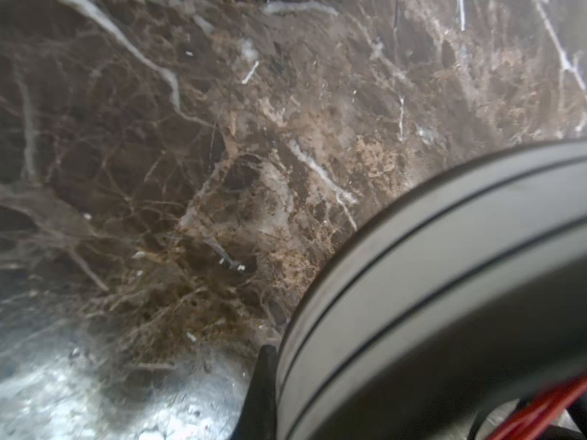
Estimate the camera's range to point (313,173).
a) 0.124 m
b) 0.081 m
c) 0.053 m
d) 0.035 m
a
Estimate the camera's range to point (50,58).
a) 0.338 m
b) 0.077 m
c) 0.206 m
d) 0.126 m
b
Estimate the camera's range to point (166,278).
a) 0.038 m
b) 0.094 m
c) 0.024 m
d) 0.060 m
b
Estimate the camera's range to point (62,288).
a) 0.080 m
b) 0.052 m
a
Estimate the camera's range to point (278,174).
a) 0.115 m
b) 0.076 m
a
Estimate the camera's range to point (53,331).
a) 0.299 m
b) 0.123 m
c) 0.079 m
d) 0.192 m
c
